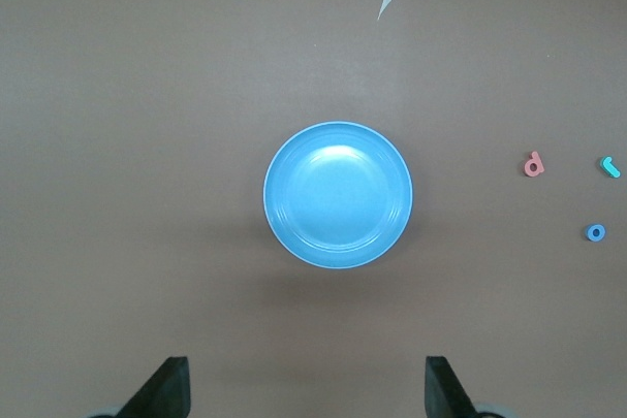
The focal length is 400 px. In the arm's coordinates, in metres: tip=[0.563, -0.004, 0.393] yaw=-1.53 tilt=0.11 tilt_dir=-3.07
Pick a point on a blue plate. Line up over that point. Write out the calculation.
Blue plate: pixel (338, 188)
Where the gripper would land: (325, 201)
Gap right in the picture ≈ 0.018 m
Gap up in the picture ≈ 0.017 m
Picture right, in the arm's axes = (cos(yaw), sin(yaw)) = (cos(-1.53), sin(-1.53)) = (0.041, -0.999)
Picture up, in the arm's axes = (-sin(yaw), cos(yaw)) = (0.999, 0.041)
Move = gap right × picture right + gap up × picture up = 0.018 × (0.041, -0.999) + 0.017 × (0.999, 0.041) = (0.018, -0.017) m
Target = tip + move = (0.563, -0.004) + (0.018, -0.017) = (0.581, -0.021) m
Distance to move = √(0.018² + (-0.017)²) = 0.025 m
Lined up already (within 0.02 m)? 0.025 ≥ 0.02, so no
